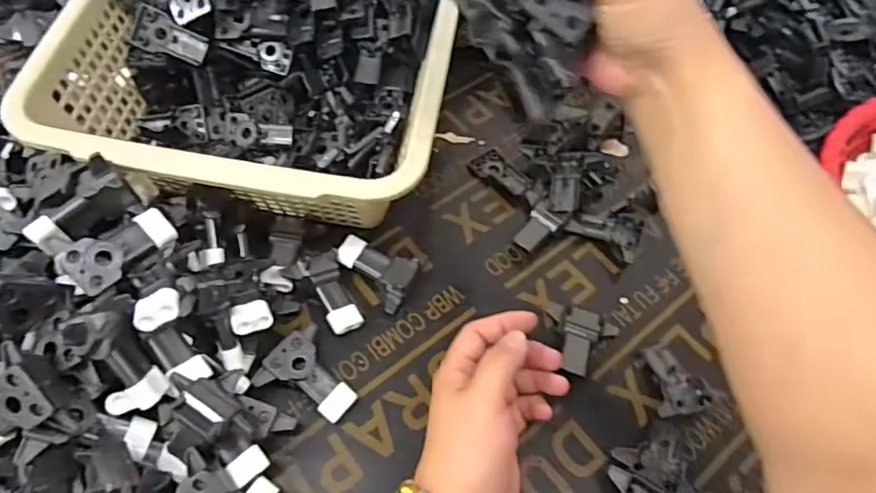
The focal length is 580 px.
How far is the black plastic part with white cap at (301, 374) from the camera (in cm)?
41.6
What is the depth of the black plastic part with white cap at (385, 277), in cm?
47.0
